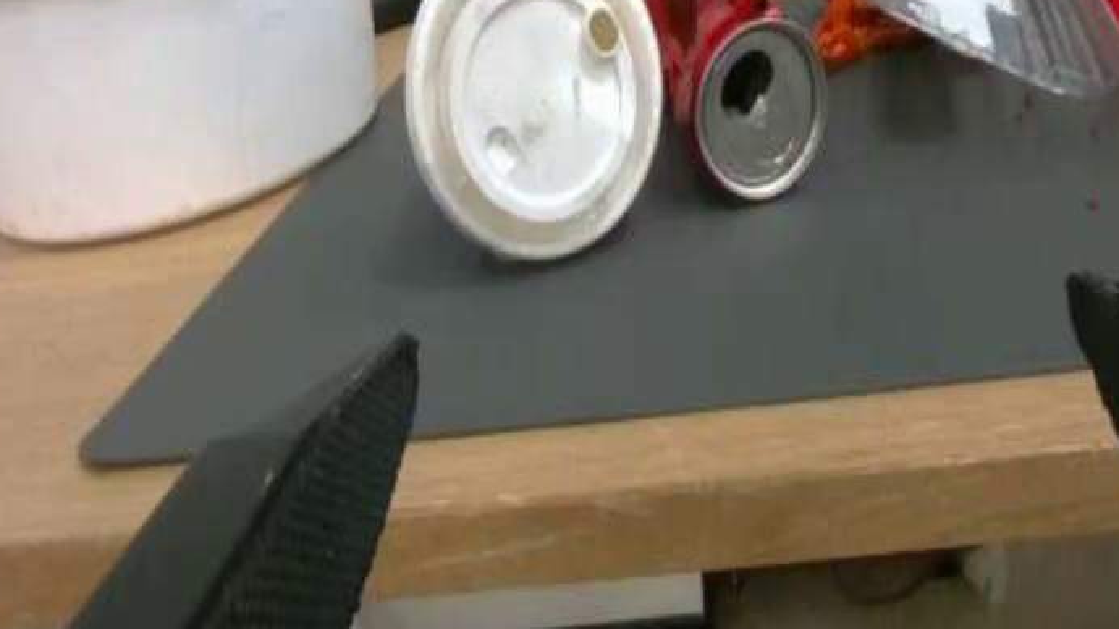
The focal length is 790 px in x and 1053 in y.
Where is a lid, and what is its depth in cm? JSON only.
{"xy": [536, 73], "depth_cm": 26.5}
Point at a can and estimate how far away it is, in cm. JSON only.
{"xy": [739, 65], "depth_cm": 29.9}
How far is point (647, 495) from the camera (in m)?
0.192
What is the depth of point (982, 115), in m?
0.352
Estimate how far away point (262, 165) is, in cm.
36.8
